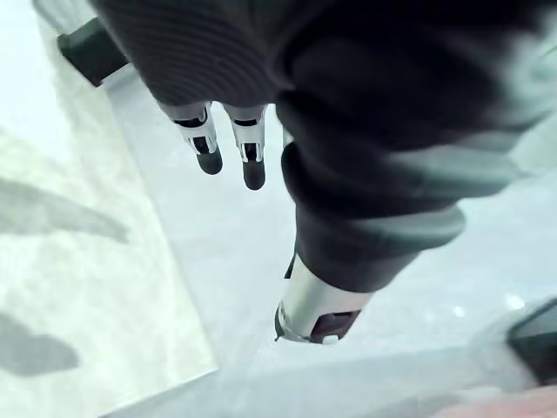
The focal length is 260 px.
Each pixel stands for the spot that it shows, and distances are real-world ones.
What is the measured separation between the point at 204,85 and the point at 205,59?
0.012 metres

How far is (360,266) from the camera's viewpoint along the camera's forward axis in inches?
2.96

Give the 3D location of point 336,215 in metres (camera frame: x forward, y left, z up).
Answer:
(0.066, -0.012, 0.001)

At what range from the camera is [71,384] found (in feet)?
0.443

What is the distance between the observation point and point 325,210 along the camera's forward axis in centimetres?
6.7

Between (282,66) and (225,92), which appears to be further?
(225,92)

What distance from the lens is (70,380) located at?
135mm

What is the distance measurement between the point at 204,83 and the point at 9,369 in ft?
0.496

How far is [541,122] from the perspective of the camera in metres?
0.234

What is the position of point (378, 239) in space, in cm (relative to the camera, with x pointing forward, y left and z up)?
(6.5, -2.2, -0.5)

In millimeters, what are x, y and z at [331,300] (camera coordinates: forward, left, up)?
(88, -15, -27)

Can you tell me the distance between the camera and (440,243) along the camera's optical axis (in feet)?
0.211

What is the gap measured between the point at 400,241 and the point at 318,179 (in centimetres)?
2.5

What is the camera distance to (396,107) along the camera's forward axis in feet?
0.153

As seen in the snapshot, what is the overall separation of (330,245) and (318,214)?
0.034 ft

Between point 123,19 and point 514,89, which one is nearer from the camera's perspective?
point 514,89

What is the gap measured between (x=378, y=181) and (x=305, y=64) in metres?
0.027

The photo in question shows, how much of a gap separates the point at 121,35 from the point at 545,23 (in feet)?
0.283

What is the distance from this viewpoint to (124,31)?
0.065 m

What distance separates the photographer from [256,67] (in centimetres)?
6.8

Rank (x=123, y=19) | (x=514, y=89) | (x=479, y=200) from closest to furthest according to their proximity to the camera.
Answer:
(x=514, y=89) < (x=123, y=19) < (x=479, y=200)

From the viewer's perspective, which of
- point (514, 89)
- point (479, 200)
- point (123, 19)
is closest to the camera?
point (514, 89)

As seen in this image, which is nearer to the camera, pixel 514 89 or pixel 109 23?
pixel 514 89
